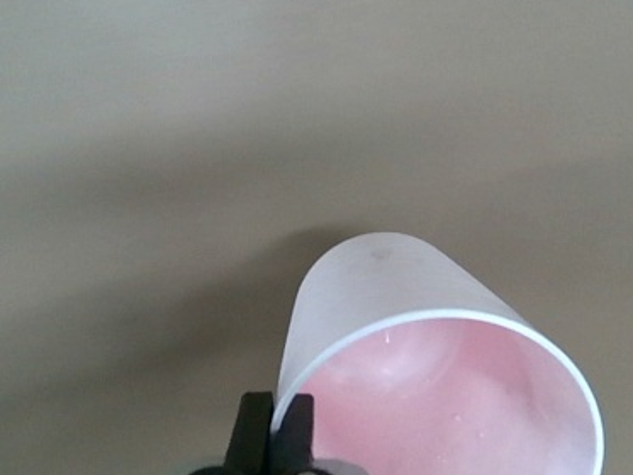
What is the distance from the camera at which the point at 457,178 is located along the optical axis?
292 mm

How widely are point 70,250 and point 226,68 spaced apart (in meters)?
0.097

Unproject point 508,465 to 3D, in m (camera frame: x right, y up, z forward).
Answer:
(0.053, -0.063, 0.188)

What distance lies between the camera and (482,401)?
0.699 ft

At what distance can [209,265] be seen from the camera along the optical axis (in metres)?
0.280

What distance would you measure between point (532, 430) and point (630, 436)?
192 mm

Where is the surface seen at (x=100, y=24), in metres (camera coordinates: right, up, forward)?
(-0.084, 0.083, 0.249)

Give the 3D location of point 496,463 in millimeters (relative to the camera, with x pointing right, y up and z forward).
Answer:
(51, -64, 192)

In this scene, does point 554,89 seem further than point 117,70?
Yes

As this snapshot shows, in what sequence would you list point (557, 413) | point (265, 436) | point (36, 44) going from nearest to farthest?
1. point (265, 436)
2. point (557, 413)
3. point (36, 44)

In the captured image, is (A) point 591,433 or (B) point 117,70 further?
(B) point 117,70

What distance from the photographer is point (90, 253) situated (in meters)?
0.269

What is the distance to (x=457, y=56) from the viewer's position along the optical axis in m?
0.279

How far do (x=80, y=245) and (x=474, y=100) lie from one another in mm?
178

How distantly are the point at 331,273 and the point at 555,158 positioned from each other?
0.475ft

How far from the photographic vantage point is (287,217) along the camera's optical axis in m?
0.281

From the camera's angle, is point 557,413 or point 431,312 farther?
point 557,413

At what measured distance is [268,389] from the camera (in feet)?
0.978

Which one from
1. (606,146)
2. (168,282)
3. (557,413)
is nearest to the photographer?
(557,413)

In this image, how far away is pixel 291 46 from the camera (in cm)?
26.5

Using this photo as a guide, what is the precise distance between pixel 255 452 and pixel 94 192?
0.162 metres

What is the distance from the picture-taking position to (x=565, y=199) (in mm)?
305

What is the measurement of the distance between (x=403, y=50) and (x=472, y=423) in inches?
5.98
